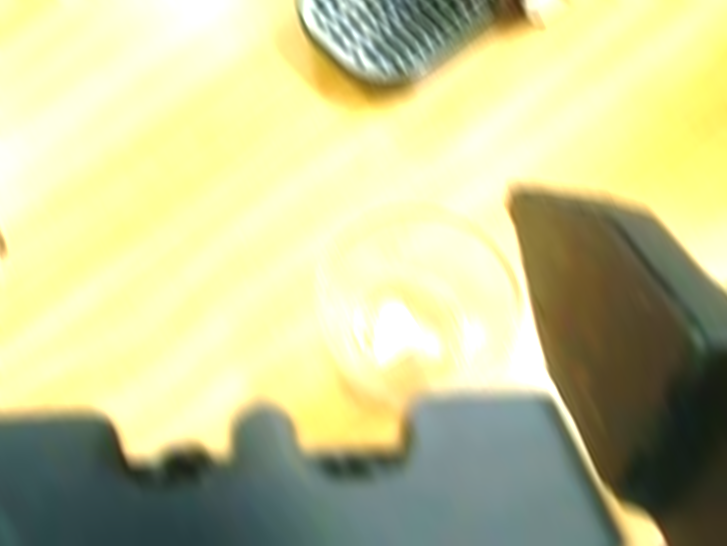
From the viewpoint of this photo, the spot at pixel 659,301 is 9 centimeters away.
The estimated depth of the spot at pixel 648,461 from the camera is 9 centimeters.
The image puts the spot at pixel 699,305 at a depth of 8 centimeters.
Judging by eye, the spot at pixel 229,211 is 34 centimeters from the camera.
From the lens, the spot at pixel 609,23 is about 37 centimeters away.
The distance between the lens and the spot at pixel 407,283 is 32 centimeters.
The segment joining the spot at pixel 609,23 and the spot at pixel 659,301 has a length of 33 centimeters.
